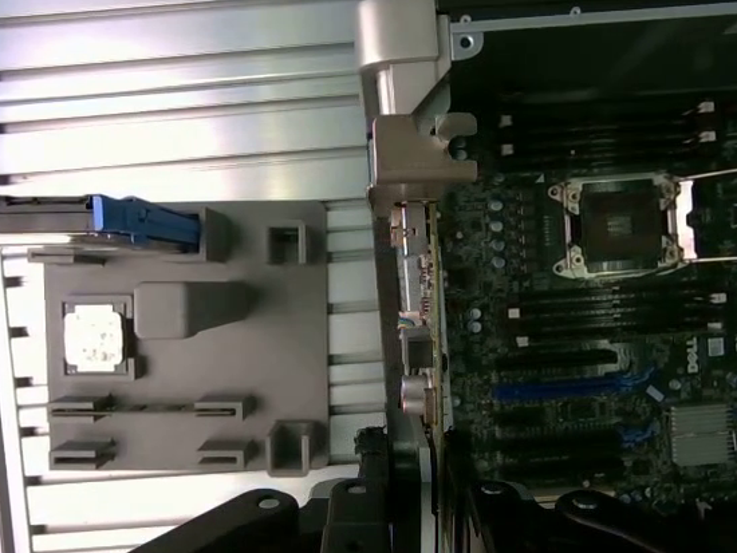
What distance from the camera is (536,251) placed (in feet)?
1.255

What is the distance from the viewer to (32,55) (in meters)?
0.421

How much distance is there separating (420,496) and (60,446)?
371mm

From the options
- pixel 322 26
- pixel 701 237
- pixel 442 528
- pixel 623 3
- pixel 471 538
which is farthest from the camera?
pixel 322 26

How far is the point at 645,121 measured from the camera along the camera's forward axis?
1.237ft

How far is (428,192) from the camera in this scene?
0.142 m

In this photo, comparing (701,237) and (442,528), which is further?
(701,237)

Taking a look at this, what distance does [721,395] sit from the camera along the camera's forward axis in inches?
14.91

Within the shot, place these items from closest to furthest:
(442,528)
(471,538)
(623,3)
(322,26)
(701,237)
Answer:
(471,538) < (442,528) < (623,3) < (701,237) < (322,26)

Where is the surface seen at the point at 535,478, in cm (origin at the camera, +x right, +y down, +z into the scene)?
(12.4, 15.1, 38.2)

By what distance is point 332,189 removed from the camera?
0.409 metres

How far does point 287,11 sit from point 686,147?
314 mm

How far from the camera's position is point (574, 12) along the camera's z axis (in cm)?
23.7

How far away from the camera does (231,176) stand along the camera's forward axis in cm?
41.3

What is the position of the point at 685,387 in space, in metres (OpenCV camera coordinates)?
(0.236, 0.083, 0.380)

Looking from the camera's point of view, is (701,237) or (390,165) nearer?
(390,165)

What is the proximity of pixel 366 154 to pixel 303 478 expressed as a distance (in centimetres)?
25.7

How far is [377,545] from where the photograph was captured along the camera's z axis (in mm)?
84

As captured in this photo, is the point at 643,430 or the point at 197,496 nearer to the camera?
the point at 643,430

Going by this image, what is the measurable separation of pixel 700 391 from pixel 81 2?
55.7cm

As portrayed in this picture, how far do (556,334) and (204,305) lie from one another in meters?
0.245

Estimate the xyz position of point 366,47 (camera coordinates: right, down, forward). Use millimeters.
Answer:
(-1, -105, 244)

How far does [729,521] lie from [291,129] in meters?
0.440
